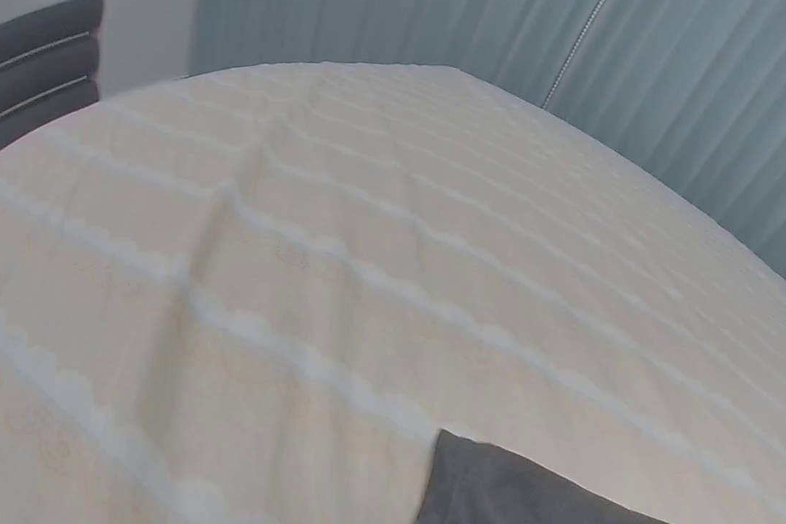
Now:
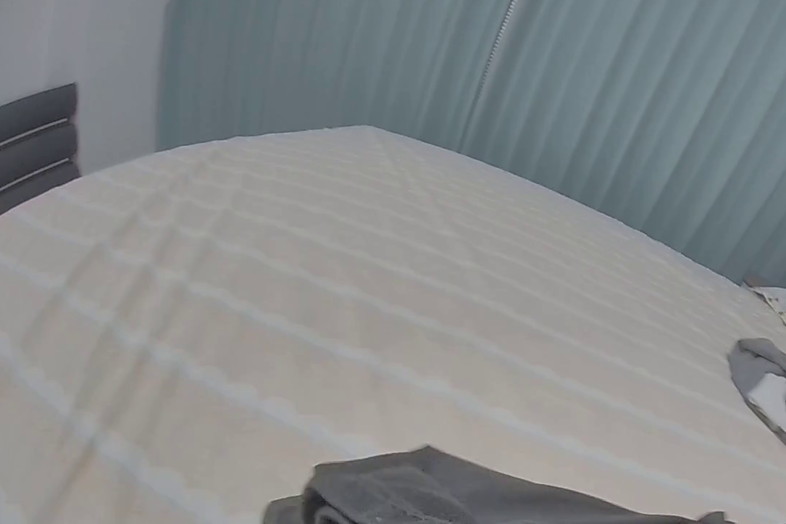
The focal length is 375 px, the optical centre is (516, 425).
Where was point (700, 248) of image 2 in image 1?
[769, 249]
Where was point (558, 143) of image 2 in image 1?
[651, 118]
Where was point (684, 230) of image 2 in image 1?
[762, 230]
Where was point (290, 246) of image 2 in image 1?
[520, 250]
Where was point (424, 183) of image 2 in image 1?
[563, 157]
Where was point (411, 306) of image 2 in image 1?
[676, 362]
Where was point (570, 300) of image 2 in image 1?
[751, 344]
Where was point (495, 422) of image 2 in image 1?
[781, 517]
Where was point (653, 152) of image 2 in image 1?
[745, 146]
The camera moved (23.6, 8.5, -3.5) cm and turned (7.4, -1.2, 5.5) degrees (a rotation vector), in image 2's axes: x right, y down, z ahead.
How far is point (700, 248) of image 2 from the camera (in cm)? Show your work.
In image 1: (769, 249)
Lens distortion: too large to triangulate
Depth by eye ~ 139.1 cm
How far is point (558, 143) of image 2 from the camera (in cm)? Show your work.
In image 1: (651, 118)
Lens distortion: too large to triangulate
Depth by eye ~ 118.2 cm
